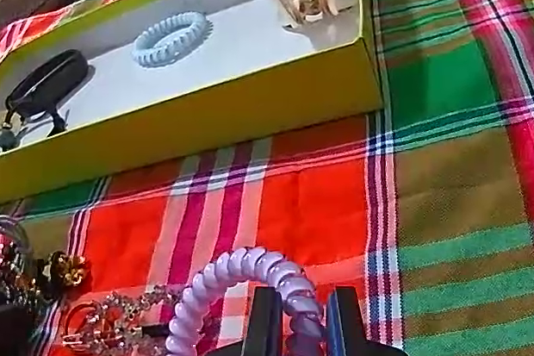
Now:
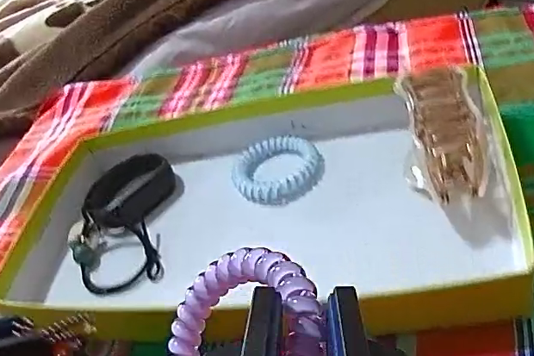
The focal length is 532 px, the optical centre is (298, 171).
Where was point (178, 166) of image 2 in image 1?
[93, 59]
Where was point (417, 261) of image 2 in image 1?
hidden
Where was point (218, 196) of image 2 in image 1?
[121, 71]
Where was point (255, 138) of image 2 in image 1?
[154, 20]
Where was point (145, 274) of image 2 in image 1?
[51, 135]
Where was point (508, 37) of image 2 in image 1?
out of view
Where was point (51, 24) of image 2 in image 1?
out of view
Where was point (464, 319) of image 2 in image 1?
[310, 110]
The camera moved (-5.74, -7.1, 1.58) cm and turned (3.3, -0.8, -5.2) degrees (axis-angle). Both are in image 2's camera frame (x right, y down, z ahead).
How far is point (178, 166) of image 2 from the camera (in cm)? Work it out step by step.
Same point in image 1: (93, 59)
Lens distortion: too large to triangulate
Estimated depth ≈ 35.3 cm
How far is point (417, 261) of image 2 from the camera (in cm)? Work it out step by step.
Same point in image 1: hidden, so can't triangulate
Estimated depth ≈ 23.9 cm
